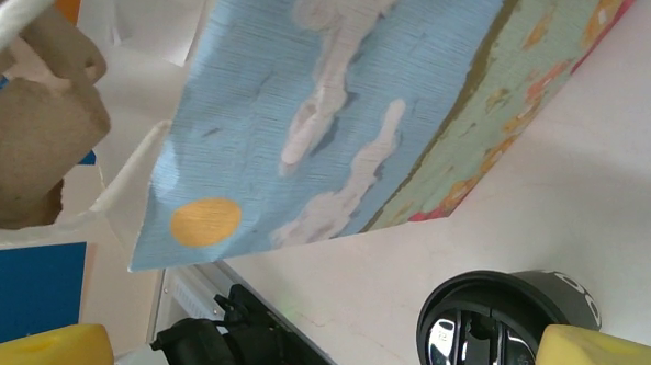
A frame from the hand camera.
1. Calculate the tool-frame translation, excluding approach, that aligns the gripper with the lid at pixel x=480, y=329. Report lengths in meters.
Move 0.082 m to the right and 0.092 m down.
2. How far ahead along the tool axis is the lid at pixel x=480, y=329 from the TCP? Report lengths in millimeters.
Approx. 100 mm.
